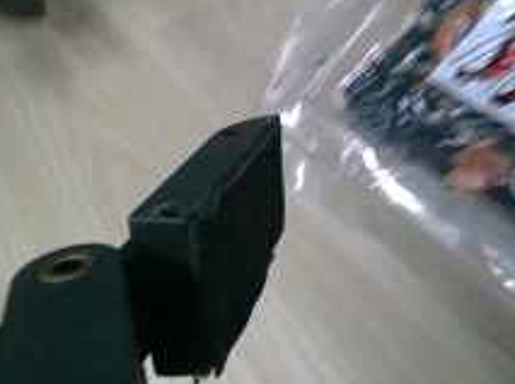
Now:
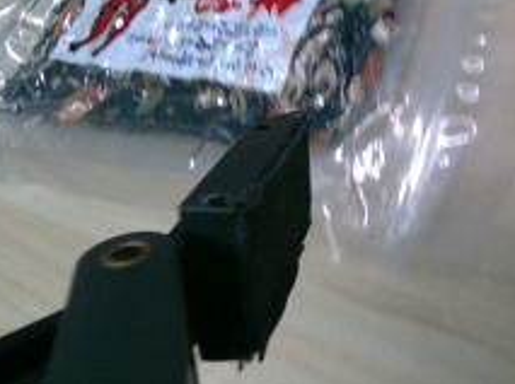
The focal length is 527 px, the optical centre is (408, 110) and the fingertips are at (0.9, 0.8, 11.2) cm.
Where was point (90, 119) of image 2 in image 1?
[500, 205]
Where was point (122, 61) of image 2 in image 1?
out of view
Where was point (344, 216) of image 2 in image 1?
out of view
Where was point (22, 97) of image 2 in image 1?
[385, 117]
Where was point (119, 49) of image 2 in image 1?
out of view
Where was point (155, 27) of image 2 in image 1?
out of view
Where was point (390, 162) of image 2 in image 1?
out of view
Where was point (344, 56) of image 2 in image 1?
out of view
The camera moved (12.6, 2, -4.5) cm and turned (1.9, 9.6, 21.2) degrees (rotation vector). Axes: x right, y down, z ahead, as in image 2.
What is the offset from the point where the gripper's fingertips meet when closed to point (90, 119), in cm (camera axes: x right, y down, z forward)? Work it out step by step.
In image 1: (500, 205)
Lens distortion: small
Without the rotation = (500, 205) rotated by (-1.9, -9.6, -21.2) degrees = (444, 197)
Disparity in x = 444 - 90 = 354 px
Pixels from centre = 444 - 408 = 36 px
Depth = (focal length × move right - pixels from centre × move ahead) / disparity = (527 × 12.6 - 36 × (-4.5)) / 354 = (6640.2 - (-162)) / 354 = 6802.2 / 354 = 19.2 cm
Right of the camera = (x - centre x) × depth / focal length = (90 - 408) × 19.2 / 527 = -11.6 cm
Down from the camera = (y - centre y) × depth / focal length = (119 - 110) × 19.2 / 527 = 0.3 cm
From the fingertips = (right, down, depth) - fingertips = (-11.6, 0.3, 19.2) - (0.9, 0.8, 11.2) = (-12.5, -0.5, 8.0) cm
Between the fingers? no
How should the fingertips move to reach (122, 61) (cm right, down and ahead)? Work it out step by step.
In image 1: out of view, so can't triangulate
Depth ≈ 20.2 cm
Right of the camera = (x - centre x) × depth / focal length = (122 - 408) × 20.2 / 527 = -11.0 cm
Down from the camera = (y - centre y) × depth / focal length = (61 - 110) × 20.2 / 527 = -1.9 cm
From the fingertips = (right, down, depth) - fingertips = (-11.0, -1.9, 20.2) - (0.9, 0.8, 11.2) = (-11.9, -2.7, 9.0) cm
Between the fingers? no
